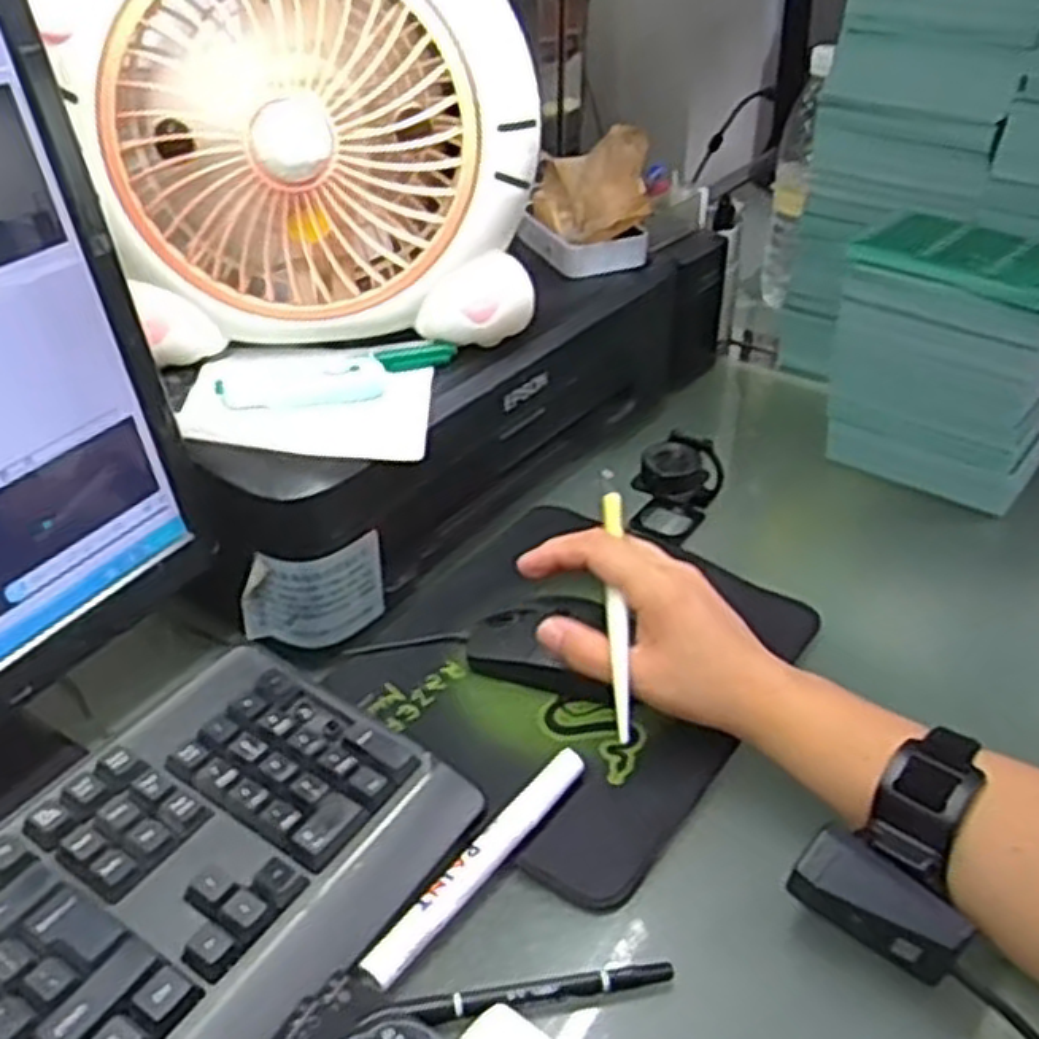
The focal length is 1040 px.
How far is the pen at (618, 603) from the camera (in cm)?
52.5
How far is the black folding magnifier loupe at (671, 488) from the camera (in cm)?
68.3
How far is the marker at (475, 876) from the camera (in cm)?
47.4
